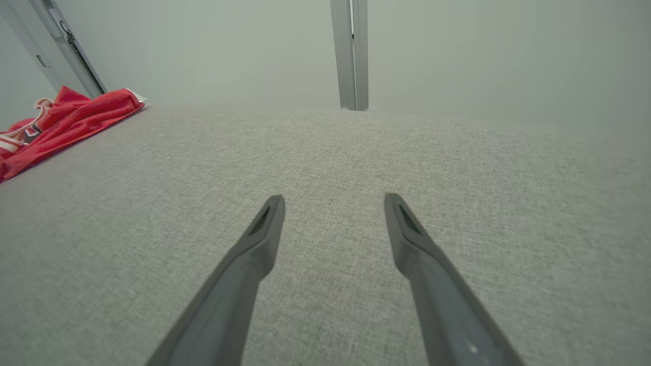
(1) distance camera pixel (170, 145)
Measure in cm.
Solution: 26.4
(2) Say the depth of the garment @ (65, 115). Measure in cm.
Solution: 32.4
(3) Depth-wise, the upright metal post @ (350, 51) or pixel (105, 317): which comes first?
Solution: pixel (105, 317)
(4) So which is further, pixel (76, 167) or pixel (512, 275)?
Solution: pixel (76, 167)
